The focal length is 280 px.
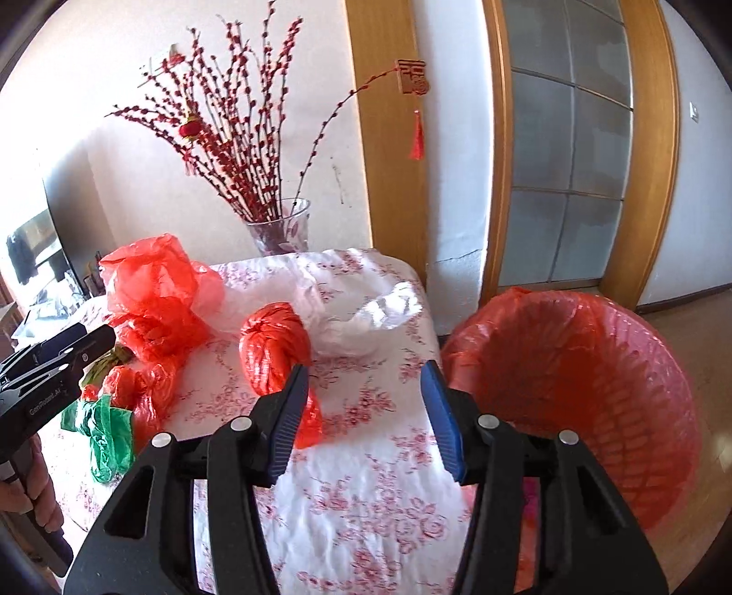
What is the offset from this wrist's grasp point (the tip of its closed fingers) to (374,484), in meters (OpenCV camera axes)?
(0.005, 0.087, 0.028)

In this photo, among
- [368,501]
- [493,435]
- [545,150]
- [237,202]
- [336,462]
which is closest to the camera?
[493,435]

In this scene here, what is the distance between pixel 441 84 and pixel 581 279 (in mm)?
1329

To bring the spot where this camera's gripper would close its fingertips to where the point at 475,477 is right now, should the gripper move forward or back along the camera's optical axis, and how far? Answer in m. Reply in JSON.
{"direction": "back", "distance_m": 0.069}

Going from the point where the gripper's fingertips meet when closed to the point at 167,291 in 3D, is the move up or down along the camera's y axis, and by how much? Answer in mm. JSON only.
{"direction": "up", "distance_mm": 42}

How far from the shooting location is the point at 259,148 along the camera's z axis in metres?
0.417

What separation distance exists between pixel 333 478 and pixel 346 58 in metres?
0.800

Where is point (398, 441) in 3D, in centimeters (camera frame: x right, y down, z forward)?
(2.4, 10.3, 18.2)

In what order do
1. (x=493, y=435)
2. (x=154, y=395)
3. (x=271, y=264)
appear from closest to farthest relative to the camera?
1. (x=493, y=435)
2. (x=154, y=395)
3. (x=271, y=264)

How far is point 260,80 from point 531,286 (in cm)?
146.0

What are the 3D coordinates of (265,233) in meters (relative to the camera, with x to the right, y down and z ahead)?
(-0.179, -0.114, 0.478)

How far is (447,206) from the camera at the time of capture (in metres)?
0.765

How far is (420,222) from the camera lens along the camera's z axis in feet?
2.545

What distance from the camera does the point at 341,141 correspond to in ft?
2.157

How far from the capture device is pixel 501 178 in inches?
27.02

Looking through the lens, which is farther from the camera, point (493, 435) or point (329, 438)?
point (329, 438)

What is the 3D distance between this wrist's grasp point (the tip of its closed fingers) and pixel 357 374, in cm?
11.1

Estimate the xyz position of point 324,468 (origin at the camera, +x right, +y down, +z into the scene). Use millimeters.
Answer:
(-28, 118, 169)

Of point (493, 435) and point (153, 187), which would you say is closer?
point (493, 435)

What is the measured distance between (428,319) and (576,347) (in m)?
0.193

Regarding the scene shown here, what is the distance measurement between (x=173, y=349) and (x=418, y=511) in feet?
0.873

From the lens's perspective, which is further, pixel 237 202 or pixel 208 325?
pixel 237 202

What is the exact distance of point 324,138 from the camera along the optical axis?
65.2 cm

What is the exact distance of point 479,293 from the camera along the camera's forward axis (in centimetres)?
94.6

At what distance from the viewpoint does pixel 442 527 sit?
0.415 feet

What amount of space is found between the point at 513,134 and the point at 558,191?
607mm

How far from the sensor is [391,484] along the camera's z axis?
15.6 cm
